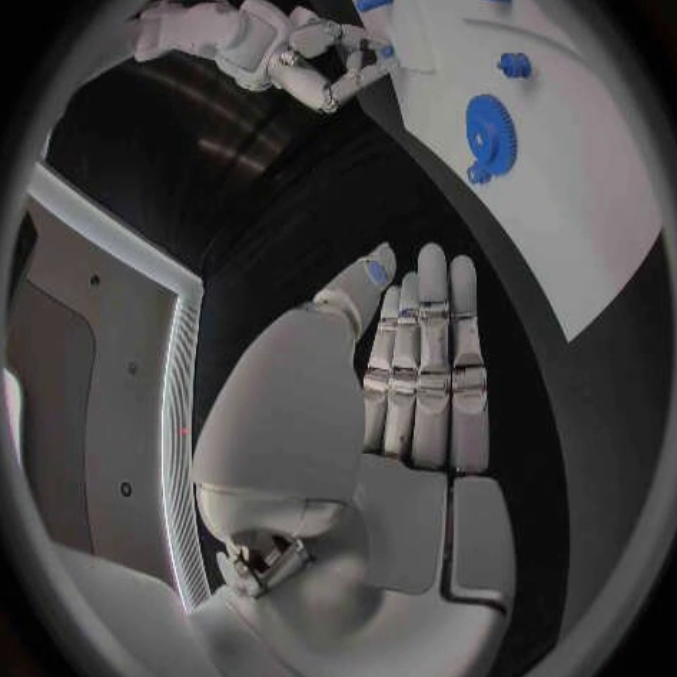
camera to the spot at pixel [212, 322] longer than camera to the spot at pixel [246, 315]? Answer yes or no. Yes
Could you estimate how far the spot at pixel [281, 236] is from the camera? 1.26 m
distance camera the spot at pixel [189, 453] 1.26 m
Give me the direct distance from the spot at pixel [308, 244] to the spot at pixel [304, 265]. 0.12 m
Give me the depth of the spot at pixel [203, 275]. 1.86 m
